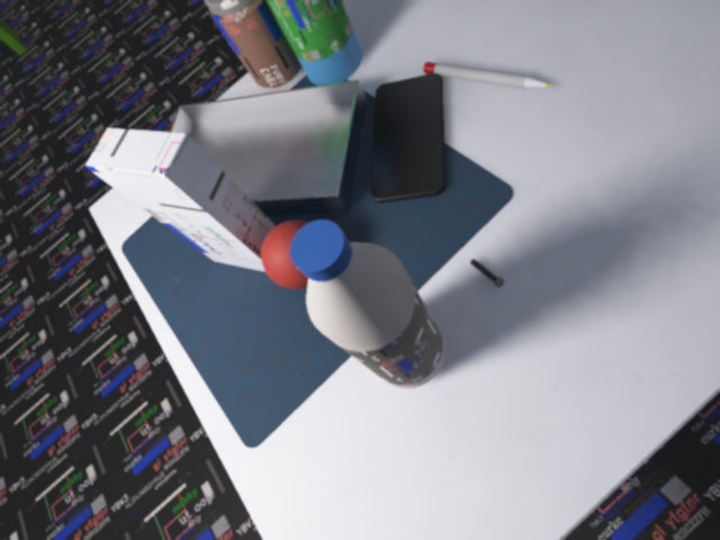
[INFO] straight-line distance the tray at (285, 144) to the marker at (483, 75): 9.4 in
[INFO] depth of the tray at (285, 144): 22.4 in
[INFO] the box at (183, 192) ↔ the bottle at (368, 305) distance: 7.3 in
[INFO] the surface at (318, 205) camera depth: 19.6 in
[INFO] farther one between the marker at (483, 75) and the bottle at (368, 305): the marker
[INFO] the box at (183, 192) camera depth: 14.3 in
[INFO] the surface at (199, 232) range from camera: 17.6 in
